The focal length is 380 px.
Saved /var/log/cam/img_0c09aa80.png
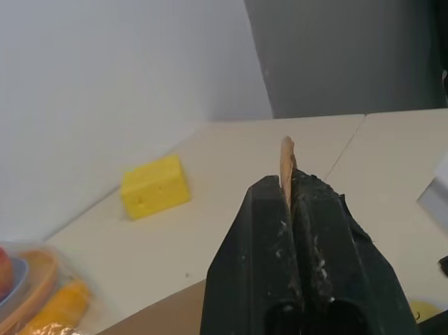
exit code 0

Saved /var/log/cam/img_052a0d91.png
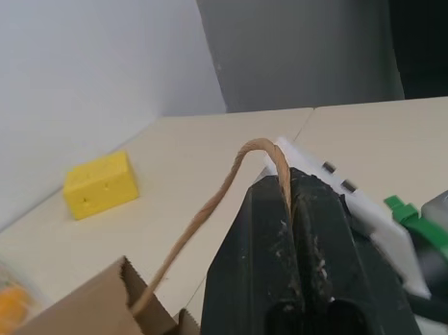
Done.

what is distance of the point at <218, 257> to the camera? 0.068 m.
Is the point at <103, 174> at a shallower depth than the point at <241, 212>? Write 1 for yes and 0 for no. 0
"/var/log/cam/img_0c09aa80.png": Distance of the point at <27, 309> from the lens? 0.408 m.
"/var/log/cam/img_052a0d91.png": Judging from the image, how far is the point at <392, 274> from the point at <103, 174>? 0.599 m.
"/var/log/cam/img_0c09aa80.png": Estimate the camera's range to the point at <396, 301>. 0.058 m.
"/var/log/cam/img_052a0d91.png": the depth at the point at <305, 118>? 0.684 m.
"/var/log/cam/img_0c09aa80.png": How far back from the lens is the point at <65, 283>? 0.451 m.
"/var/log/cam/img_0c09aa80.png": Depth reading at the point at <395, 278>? 0.061 m.
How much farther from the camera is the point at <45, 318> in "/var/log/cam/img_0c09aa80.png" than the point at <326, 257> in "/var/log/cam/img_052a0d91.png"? 0.348 m.
